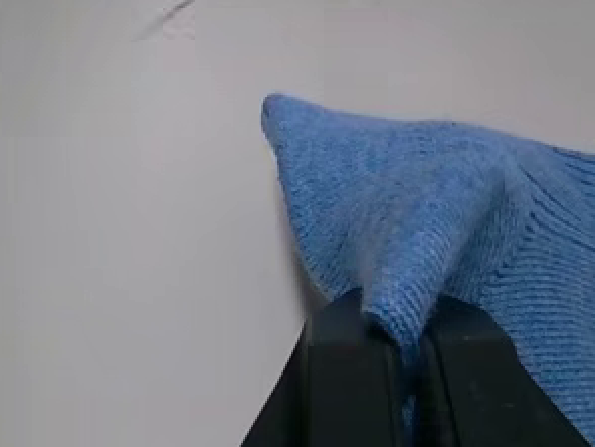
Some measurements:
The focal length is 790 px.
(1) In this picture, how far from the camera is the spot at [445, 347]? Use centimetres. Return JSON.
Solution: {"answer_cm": 7.5}
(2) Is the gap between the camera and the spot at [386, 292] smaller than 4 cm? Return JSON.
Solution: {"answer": false}
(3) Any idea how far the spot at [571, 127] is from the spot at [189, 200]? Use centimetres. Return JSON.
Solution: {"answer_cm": 8.3}
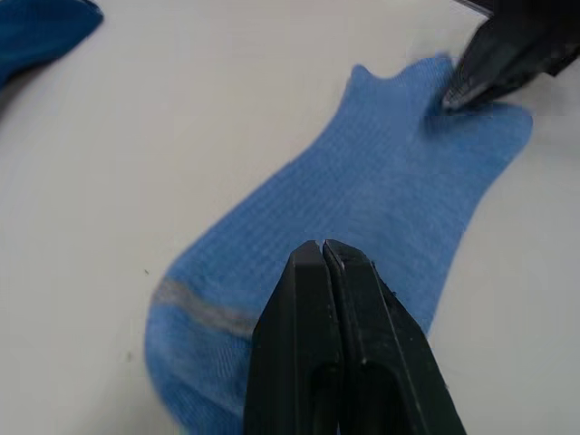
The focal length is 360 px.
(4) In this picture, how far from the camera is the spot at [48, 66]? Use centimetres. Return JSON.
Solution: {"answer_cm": 22.6}
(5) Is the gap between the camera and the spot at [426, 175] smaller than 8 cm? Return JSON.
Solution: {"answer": false}
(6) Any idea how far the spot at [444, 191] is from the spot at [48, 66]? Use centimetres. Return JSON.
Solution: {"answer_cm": 24.3}
